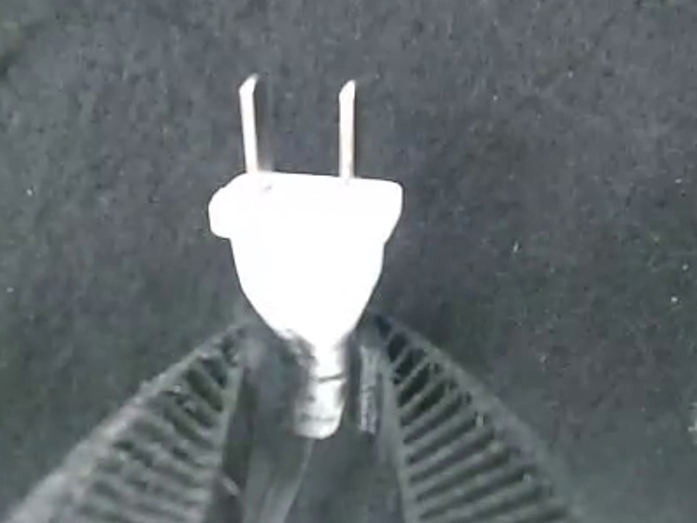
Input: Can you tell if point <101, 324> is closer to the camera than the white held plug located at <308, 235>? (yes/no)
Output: No.
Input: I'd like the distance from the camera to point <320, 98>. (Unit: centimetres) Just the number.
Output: 14.5
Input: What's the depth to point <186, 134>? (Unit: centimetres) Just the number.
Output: 14.7
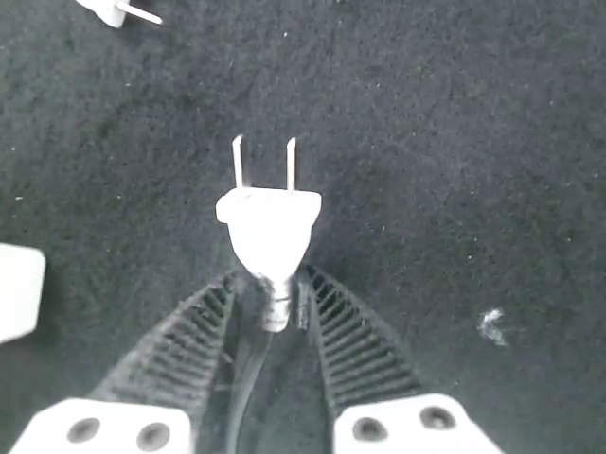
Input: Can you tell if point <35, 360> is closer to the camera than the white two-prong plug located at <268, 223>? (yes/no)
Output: No.
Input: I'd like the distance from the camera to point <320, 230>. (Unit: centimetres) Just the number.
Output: 14.9
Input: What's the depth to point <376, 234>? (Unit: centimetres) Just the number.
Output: 15.0
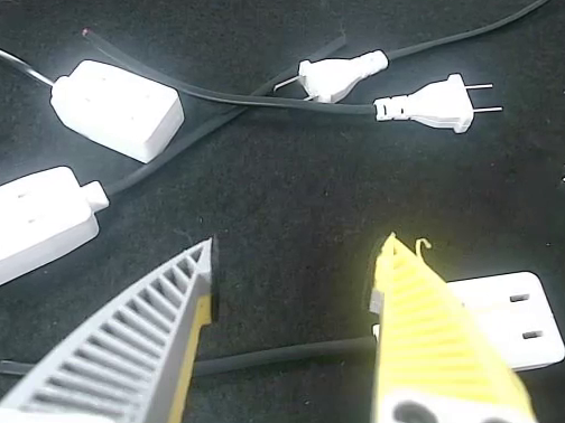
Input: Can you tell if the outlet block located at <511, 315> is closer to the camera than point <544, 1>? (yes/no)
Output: Yes.
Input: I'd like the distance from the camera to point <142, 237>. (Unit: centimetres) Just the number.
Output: 19.6
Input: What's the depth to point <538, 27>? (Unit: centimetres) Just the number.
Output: 24.6
